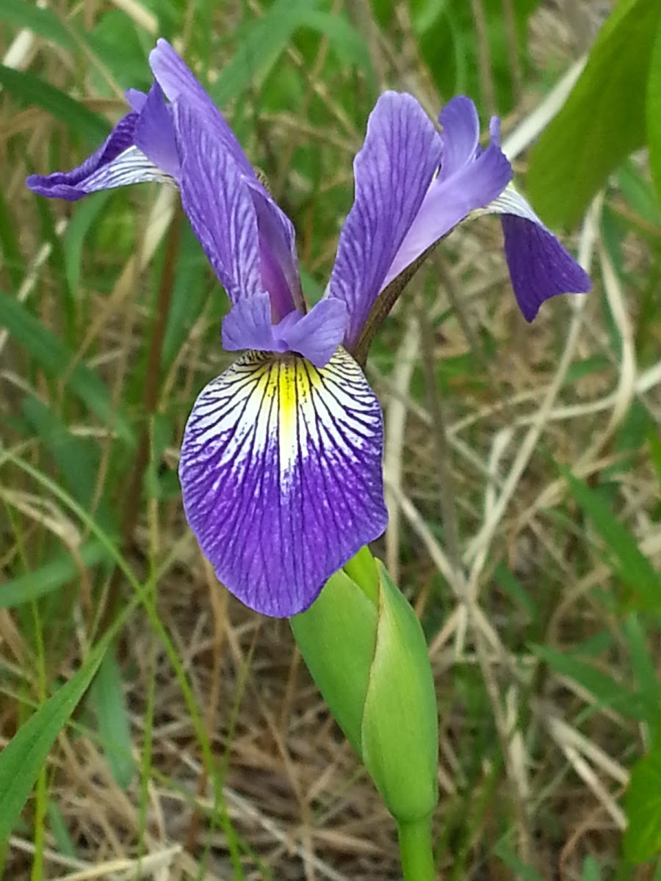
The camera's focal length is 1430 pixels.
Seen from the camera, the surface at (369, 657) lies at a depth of 0.247 meters.
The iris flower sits 0.244 meters from the camera.
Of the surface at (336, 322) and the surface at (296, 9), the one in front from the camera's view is the surface at (336, 322).
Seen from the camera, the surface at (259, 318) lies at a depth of 0.230 meters.
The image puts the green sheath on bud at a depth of 0.247 meters.
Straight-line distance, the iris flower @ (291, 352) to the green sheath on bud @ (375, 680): 0.059 meters.
